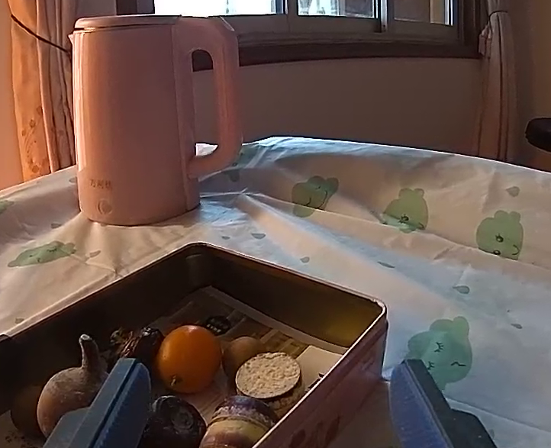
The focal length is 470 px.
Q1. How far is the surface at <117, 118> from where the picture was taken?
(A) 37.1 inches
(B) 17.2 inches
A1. B

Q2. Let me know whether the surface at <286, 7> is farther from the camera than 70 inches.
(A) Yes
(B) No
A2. B

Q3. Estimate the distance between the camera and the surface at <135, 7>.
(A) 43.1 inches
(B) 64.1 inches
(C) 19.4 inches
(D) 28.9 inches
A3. A

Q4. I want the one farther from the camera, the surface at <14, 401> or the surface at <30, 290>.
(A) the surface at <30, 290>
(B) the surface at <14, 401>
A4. A

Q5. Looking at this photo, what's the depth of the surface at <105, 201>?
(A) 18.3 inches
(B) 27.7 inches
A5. A

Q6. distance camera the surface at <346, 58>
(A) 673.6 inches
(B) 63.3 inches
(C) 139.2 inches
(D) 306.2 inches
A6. B

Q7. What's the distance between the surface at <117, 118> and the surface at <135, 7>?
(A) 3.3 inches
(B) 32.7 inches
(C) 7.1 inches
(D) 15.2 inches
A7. B

